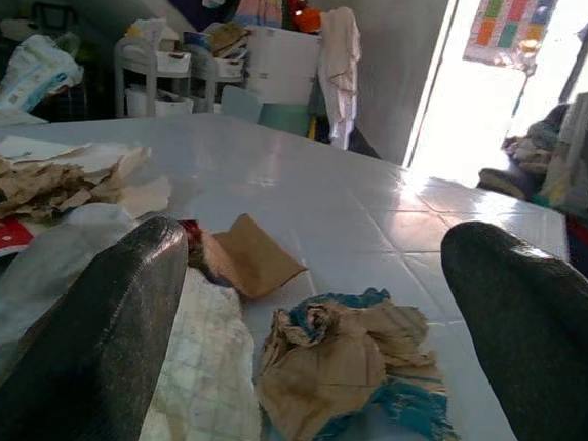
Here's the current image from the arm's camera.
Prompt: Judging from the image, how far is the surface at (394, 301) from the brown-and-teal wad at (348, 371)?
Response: 6.0 inches

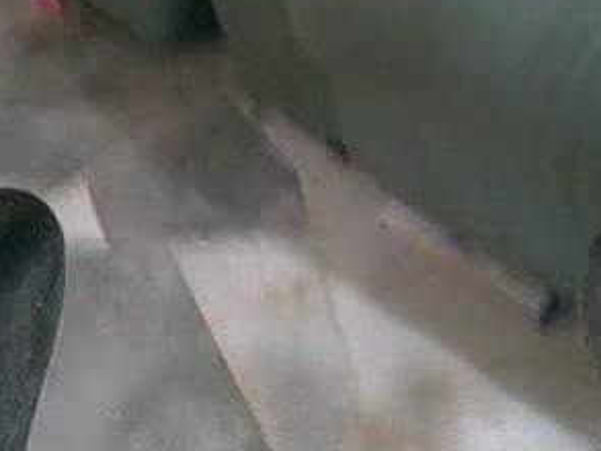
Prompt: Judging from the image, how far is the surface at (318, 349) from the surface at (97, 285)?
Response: 10.0 inches

